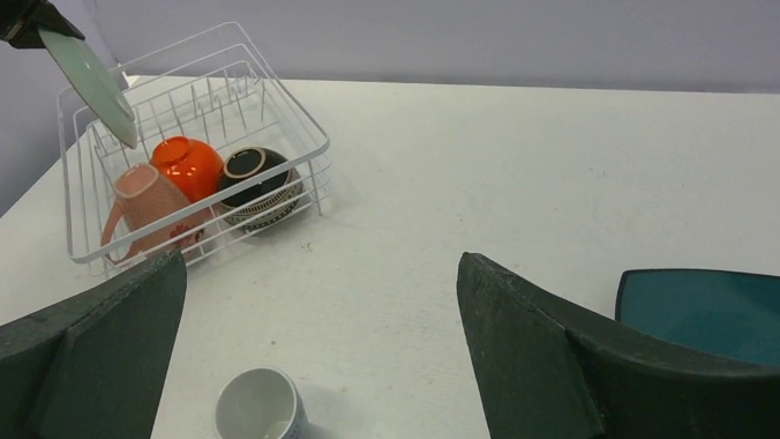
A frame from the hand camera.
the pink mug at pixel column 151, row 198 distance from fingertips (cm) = 43.9
